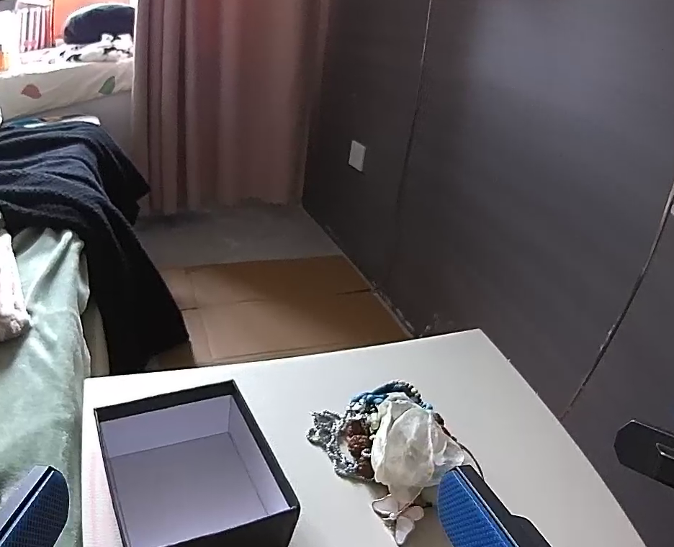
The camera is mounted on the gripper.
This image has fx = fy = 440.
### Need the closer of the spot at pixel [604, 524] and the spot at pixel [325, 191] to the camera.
spot at pixel [604, 524]

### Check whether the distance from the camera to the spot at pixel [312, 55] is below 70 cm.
no

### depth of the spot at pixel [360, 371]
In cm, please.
42.1

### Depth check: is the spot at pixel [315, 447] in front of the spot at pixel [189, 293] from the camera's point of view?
yes

